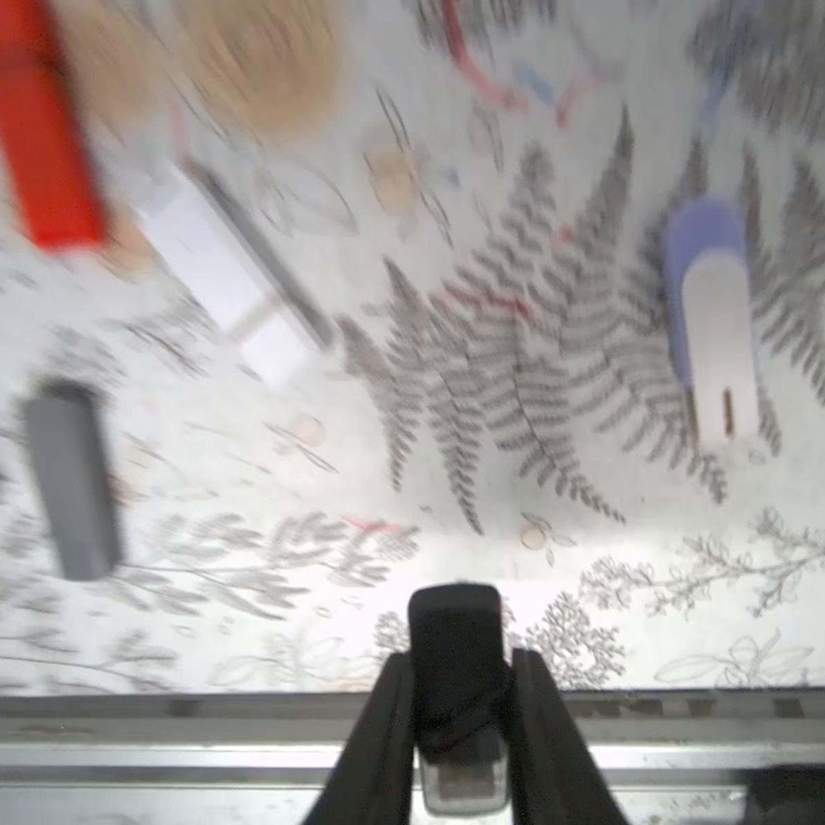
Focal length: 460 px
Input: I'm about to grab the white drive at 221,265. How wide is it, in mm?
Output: About 20 mm
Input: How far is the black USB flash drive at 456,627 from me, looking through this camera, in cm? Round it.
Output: About 9 cm
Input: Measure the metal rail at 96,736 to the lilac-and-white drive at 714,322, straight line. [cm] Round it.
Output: About 24 cm
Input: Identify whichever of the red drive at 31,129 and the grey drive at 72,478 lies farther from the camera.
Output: The grey drive
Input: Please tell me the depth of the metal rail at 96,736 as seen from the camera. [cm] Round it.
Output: About 17 cm
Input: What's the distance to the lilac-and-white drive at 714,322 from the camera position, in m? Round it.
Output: About 0.11 m
